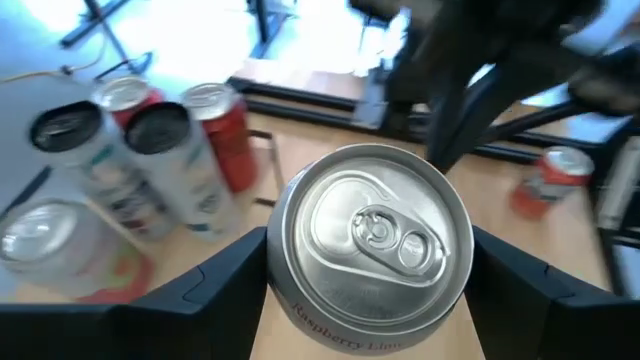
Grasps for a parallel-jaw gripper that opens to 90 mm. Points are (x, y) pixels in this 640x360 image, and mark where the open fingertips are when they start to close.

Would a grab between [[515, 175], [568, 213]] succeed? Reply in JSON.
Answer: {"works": false, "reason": "misses"}

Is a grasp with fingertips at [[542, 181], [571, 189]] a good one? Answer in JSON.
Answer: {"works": false, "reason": "too_narrow"}

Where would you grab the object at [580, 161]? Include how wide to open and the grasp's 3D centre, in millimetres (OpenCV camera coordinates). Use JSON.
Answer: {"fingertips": [[531, 158], [582, 193]], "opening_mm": 83, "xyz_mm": [350, -12, 480]}

